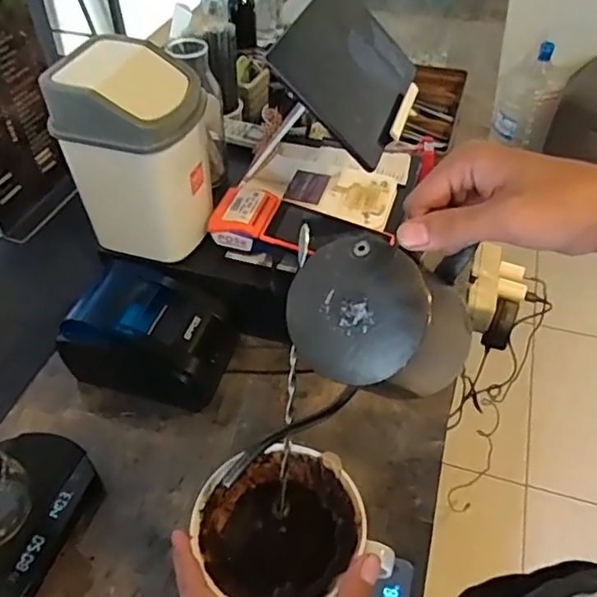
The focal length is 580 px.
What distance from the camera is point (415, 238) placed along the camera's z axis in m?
0.34

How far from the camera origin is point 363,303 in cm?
33.6

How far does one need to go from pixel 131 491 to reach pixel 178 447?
6.7 centimetres

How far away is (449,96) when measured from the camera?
116.1 centimetres

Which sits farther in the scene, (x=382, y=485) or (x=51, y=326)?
(x=51, y=326)

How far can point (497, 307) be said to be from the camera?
0.81 meters

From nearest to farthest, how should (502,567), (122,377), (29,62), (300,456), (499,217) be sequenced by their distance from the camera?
(499,217) → (300,456) → (122,377) → (29,62) → (502,567)

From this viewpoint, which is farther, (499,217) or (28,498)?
(28,498)

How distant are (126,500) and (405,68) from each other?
0.60 metres

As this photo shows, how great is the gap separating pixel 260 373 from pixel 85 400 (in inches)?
8.58

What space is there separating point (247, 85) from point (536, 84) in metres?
1.74

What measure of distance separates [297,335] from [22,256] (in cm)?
67.6

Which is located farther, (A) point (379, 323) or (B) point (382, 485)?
(B) point (382, 485)

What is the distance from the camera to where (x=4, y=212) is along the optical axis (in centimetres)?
89.3

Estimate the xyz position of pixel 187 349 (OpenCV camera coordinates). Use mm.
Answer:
(-126, 58, 656)

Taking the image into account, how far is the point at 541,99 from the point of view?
2.25m

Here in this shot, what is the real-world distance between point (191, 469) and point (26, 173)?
21.84 inches

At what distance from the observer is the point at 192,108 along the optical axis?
634 mm

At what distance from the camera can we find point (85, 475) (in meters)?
0.61

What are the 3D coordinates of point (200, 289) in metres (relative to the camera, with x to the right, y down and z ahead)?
(-0.121, -0.011, 0.715)

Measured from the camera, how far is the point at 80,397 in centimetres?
71.6

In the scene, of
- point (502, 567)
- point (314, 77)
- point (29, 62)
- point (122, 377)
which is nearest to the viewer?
point (314, 77)

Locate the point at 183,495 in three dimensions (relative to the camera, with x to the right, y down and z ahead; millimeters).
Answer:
(-123, 211, 623)
